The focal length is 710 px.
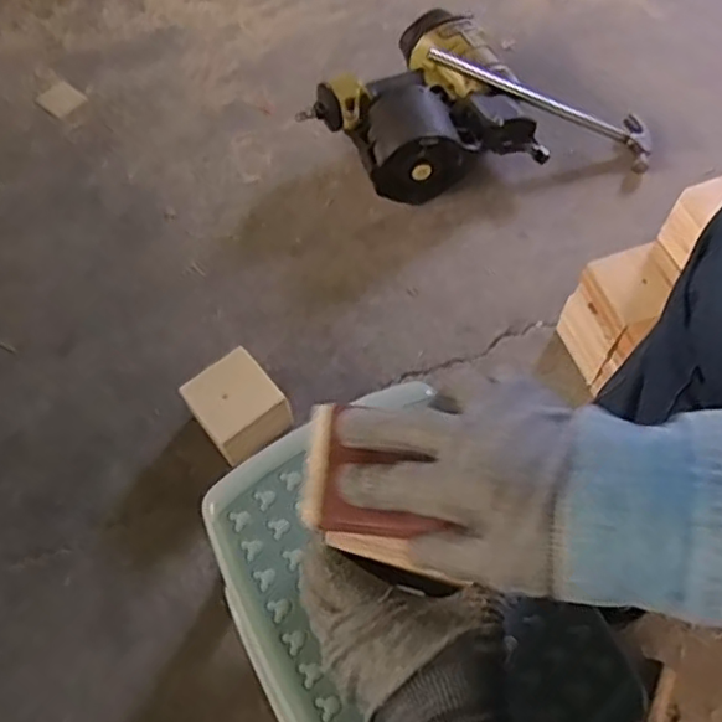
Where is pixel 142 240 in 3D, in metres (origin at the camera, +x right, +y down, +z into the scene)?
(-0.333, -0.184, 1.079)

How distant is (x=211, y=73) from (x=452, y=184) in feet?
1.626

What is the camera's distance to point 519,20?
1274 millimetres

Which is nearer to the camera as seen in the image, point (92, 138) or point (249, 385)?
point (249, 385)

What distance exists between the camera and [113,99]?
1221mm

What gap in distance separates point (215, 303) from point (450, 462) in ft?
2.274

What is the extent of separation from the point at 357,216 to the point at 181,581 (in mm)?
568

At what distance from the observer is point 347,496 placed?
0.400m

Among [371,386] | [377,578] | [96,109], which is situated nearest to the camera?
[377,578]

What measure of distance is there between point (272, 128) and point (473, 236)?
0.396m

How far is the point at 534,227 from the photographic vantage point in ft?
3.413

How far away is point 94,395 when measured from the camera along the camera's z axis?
3.079 ft

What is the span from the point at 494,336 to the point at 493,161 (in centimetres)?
31.3

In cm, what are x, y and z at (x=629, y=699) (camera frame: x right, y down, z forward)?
(17.7, 22.3, 46.7)

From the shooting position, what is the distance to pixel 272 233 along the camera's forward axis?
106.1 centimetres

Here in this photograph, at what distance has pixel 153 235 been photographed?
1.085m

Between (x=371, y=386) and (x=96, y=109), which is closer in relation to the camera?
(x=371, y=386)

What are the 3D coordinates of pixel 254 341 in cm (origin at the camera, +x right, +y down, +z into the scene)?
(-14.6, -2.7, 97.8)

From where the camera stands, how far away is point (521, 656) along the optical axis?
18.66 inches

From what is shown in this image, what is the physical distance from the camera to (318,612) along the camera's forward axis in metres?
0.440

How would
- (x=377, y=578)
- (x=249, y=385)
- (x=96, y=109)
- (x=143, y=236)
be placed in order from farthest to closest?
(x=96, y=109) > (x=143, y=236) > (x=249, y=385) > (x=377, y=578)

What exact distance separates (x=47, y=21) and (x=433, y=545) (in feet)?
4.487
